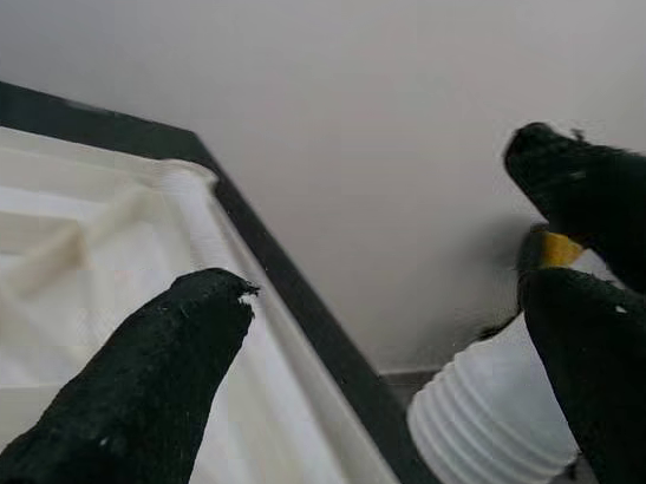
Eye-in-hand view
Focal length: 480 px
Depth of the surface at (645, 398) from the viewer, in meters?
about 0.06 meters
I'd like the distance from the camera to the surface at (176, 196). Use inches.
about 18 inches
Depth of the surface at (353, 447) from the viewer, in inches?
about 10 inches
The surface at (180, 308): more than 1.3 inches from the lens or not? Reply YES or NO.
YES
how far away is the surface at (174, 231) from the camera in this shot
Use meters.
about 0.42 meters
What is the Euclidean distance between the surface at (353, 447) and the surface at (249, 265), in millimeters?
about 192 millimeters
